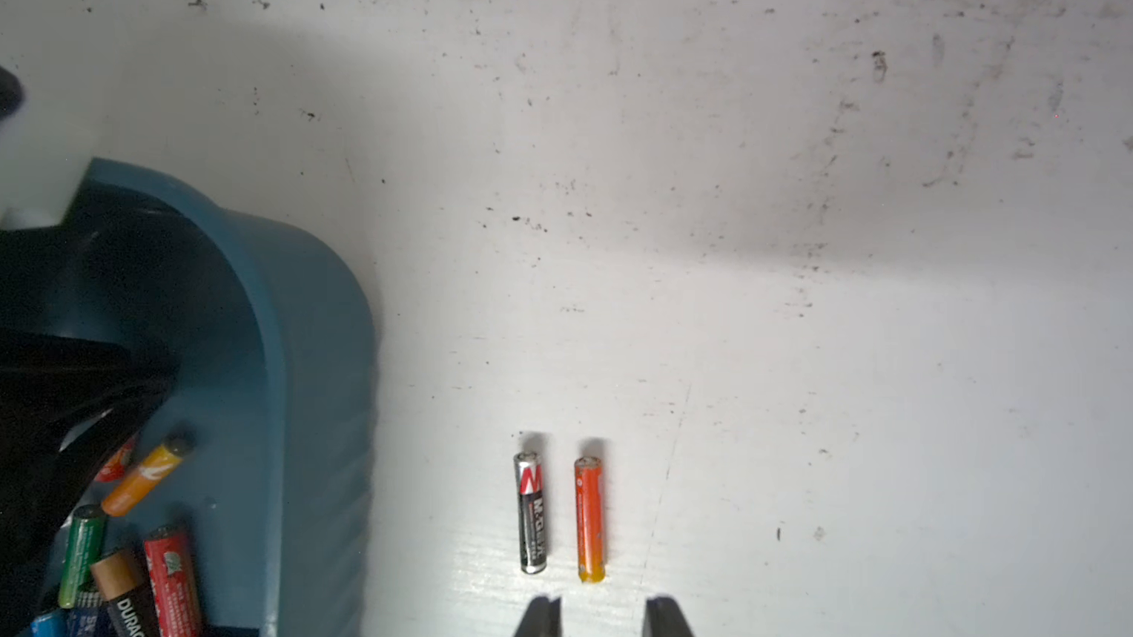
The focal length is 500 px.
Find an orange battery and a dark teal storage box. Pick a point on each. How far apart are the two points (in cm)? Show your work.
Orange battery: pixel (585, 468), depth: about 18.1 cm
Dark teal storage box: pixel (160, 271), depth: about 19.8 cm
Difference in the image plane: about 18.3 cm
Depth difference = 19.8 - 18.1 = 1.7 cm
Total distance = sqrt(difference in the image plane^2 + depth difference^2) = sqrt(18.3^2 + 1.7^2) = 18.4 cm
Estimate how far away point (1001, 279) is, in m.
0.165
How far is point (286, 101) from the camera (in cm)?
18.5
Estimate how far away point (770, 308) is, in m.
0.175
